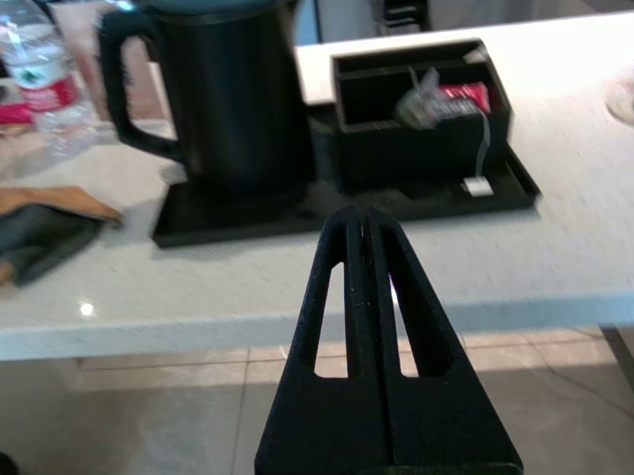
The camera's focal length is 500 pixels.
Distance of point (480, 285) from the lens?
39.6 centimetres
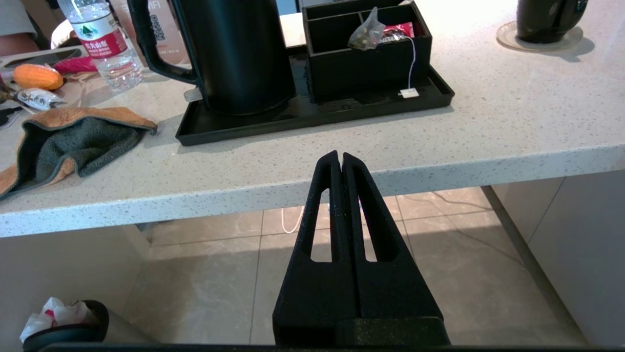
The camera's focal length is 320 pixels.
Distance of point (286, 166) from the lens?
36.3 centimetres
